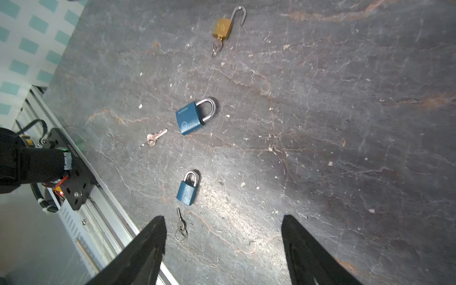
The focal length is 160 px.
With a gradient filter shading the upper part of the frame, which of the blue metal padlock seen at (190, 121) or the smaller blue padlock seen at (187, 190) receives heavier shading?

the blue metal padlock

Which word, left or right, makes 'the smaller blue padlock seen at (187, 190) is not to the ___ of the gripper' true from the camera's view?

right

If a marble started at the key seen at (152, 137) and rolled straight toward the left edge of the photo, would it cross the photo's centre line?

no

